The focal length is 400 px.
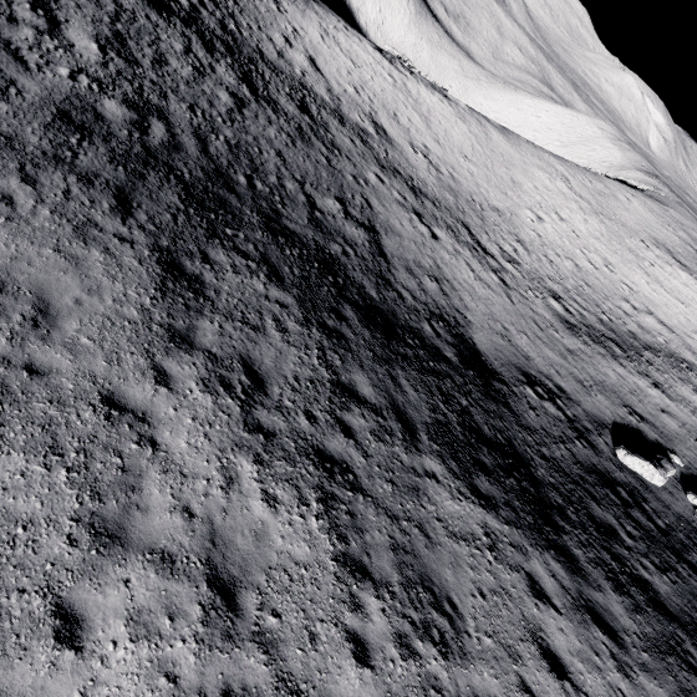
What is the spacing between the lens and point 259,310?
1034 centimetres

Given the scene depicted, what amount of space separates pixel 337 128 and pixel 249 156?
10.2 meters

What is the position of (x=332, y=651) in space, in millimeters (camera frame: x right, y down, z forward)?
(-249, 4658, 5974)

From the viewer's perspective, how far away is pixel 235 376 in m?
8.60

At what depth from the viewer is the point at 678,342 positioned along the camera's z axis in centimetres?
2654

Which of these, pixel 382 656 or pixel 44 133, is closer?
pixel 382 656

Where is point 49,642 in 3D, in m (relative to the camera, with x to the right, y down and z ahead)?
(-3.65, 3.59, 4.60)

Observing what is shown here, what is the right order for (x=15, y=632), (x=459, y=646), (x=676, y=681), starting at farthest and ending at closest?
1. (x=676, y=681)
2. (x=459, y=646)
3. (x=15, y=632)

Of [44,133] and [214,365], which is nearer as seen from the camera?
[214,365]

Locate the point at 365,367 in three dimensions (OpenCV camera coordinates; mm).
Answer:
(442, 548, 11030)

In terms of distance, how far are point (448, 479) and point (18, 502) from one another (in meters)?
8.31

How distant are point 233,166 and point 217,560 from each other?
43.2 ft

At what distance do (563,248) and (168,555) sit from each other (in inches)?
1286

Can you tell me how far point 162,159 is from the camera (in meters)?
12.2

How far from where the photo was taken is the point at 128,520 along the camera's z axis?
5848mm

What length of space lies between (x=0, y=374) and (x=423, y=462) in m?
8.54

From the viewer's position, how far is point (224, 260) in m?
10.9

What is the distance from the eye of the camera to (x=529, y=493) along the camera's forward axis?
10793 mm

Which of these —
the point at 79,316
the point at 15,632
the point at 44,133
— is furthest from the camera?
the point at 44,133

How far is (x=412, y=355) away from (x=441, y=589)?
6.86 meters

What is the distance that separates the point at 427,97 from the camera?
1396 inches

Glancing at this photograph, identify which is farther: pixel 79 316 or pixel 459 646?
pixel 79 316

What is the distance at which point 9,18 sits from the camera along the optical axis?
12095mm
